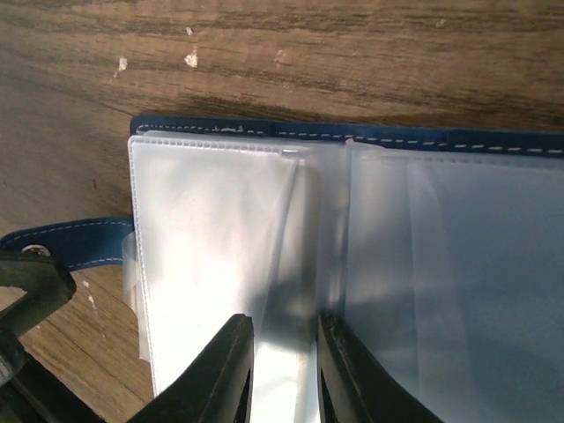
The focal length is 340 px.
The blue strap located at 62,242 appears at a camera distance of 5.2 in.
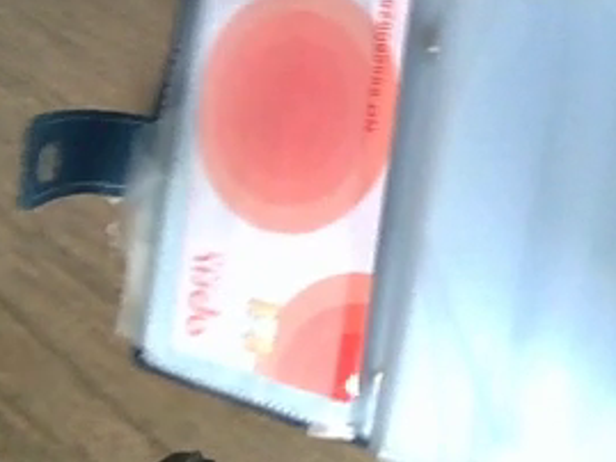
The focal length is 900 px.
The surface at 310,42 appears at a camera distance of 7.5 in.
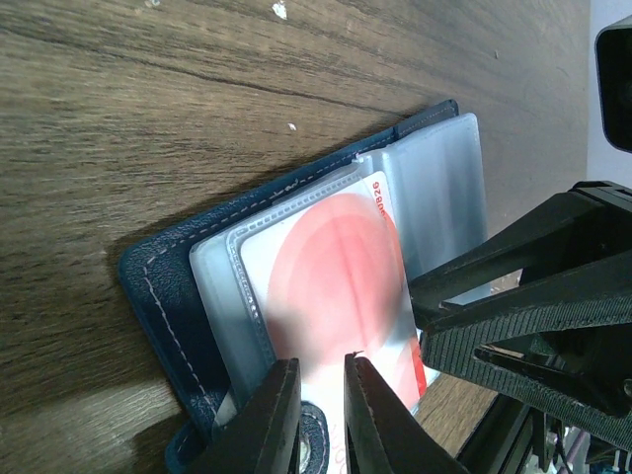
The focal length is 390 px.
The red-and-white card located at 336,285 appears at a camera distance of 4.1 in.
